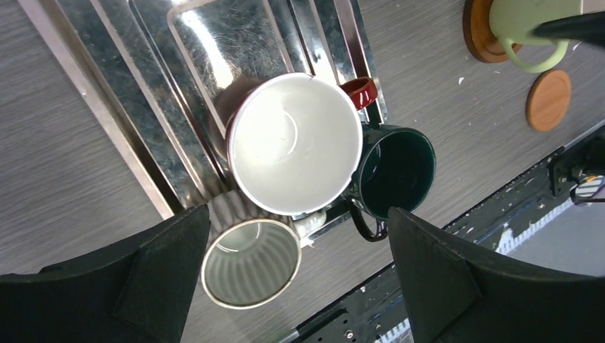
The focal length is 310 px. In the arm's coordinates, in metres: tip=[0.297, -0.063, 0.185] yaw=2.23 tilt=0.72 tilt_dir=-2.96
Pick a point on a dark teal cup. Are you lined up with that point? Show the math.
Dark teal cup: at (394, 175)
Where the gripper would land if lowered vertically: (248, 165)
Gap right in the image ≈ 0.161 m
Gap up in the image ≈ -0.029 m
Image right, in the arm's axes = (cos(yaw), sin(yaw)) = (cos(2.23), sin(2.23)) = (-0.612, 0.790)
Image up, in the arm's axes = (-sin(yaw), cos(yaw)) = (-0.790, -0.612)
Move = gap right · image right + gap up · image up = 0.161 · (-0.612, 0.790) + (-0.029) · (-0.790, -0.612) = (-0.076, 0.145) m
Target = tip + move = (0.297, -0.063) + (-0.076, 0.145) = (0.221, 0.082) m
Length of the move = √((-0.076)² + 0.145²) = 0.164 m
Lined up (within 0.02 m)? 0.164 ≥ 0.02, so no
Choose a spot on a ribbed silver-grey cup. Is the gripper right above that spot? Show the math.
Ribbed silver-grey cup: at (250, 264)
Where the gripper would land if lowered vertically: (248, 165)
Gap right in the image ≈ 0.004 m
Gap up in the image ≈ -0.107 m
Image right, in the arm's axes = (cos(yaw), sin(yaw)) = (cos(2.23), sin(2.23)) = (-0.612, 0.790)
Image up, in the arm's axes = (-sin(yaw), cos(yaw)) = (-0.790, -0.612)
Move = gap right · image right + gap up · image up = 0.004 · (-0.612, 0.790) + (-0.107) · (-0.790, -0.612) = (0.082, 0.069) m
Target = tip + move = (0.297, -0.063) + (0.082, 0.069) = (0.379, 0.006) m
Length of the move = √(0.082² + 0.069²) = 0.107 m
Lined up (within 0.02 m)? 0.107 ≥ 0.02, so no
